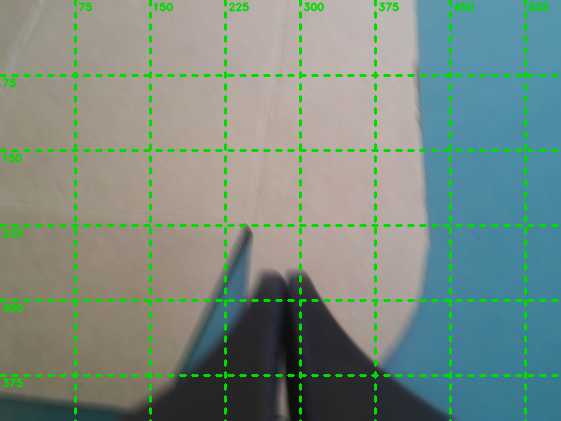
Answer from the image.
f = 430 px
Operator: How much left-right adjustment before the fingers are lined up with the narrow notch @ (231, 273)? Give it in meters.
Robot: left: 0.028
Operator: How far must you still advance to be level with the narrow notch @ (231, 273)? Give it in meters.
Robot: 0.098
